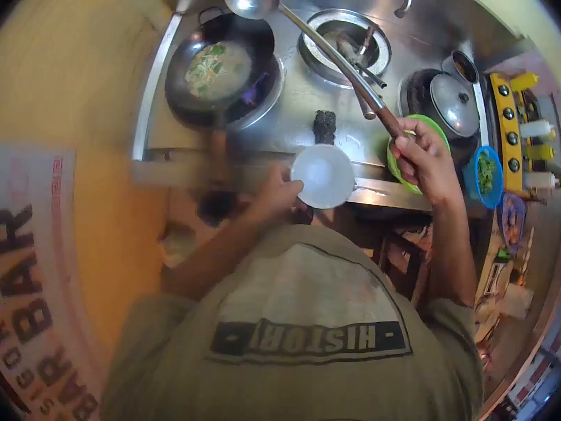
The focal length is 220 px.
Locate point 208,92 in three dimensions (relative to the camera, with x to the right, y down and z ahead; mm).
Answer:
(-220, -360, 566)

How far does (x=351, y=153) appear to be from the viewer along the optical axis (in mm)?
649

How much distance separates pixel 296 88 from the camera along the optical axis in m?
0.626

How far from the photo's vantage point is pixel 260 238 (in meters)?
0.368

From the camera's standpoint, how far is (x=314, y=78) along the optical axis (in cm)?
62.0

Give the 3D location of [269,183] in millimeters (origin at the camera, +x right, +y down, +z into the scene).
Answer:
(-19, -47, 380)

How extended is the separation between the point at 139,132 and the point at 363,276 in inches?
30.64

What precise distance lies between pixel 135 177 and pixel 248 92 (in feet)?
2.237

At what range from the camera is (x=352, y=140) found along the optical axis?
62.5 cm

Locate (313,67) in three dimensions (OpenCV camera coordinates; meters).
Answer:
(0.112, -0.482, 0.613)

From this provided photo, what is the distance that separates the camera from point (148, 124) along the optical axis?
61.9 cm

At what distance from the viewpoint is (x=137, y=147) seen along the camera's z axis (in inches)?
23.95

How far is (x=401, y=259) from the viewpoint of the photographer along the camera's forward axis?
79.1cm

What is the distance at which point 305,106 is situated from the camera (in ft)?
2.054
